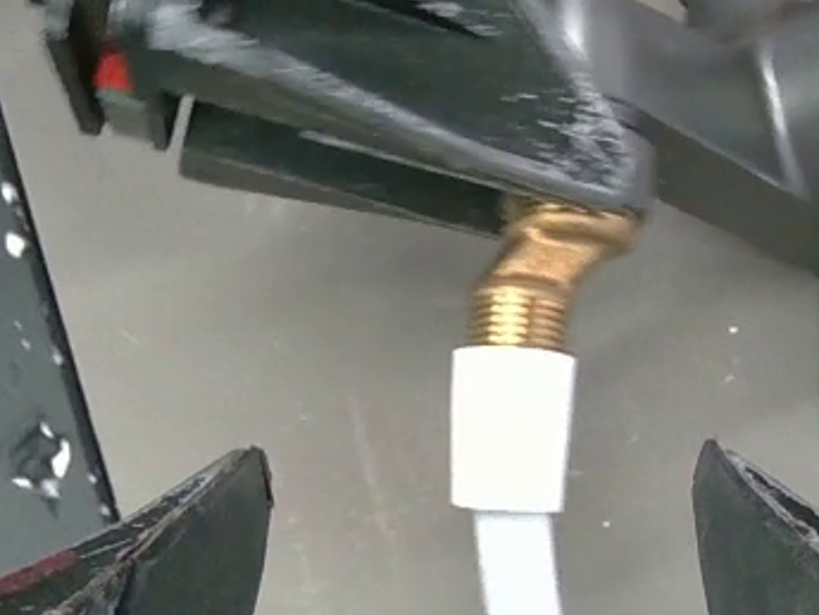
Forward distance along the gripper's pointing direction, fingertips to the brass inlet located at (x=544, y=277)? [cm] 3.8
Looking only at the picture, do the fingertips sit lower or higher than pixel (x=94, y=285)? lower
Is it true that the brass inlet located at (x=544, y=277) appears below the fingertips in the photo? no
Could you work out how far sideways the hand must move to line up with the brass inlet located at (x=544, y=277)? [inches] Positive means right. 0.4
